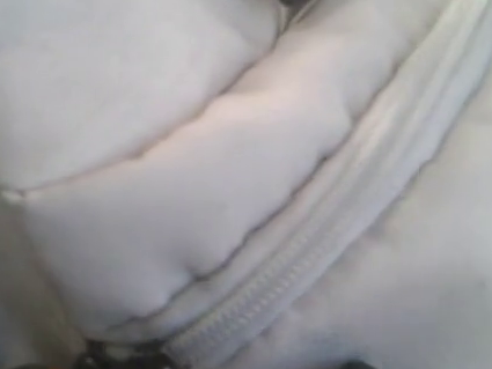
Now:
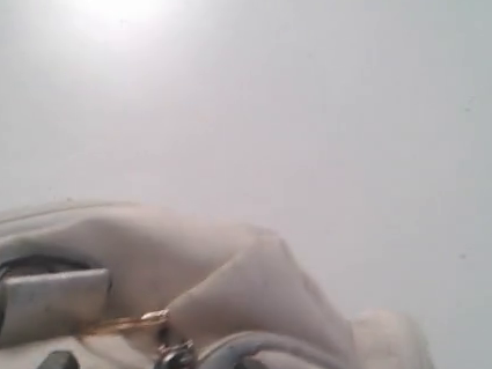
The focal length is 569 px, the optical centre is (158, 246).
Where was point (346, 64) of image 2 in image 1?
out of view
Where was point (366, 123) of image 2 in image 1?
out of view
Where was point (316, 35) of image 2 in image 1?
out of view
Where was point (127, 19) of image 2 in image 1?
out of view
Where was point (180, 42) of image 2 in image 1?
out of view
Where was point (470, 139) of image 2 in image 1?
out of view
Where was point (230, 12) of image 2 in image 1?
out of view
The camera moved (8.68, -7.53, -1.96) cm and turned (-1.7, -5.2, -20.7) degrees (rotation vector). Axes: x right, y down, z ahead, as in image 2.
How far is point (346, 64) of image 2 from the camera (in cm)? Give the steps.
Same point in image 1: out of view, so can't triangulate
Depth by eye ≈ 44.4 cm
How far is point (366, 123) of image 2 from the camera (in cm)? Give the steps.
Same point in image 1: out of view, so can't triangulate
Depth by eye ≈ 41.5 cm
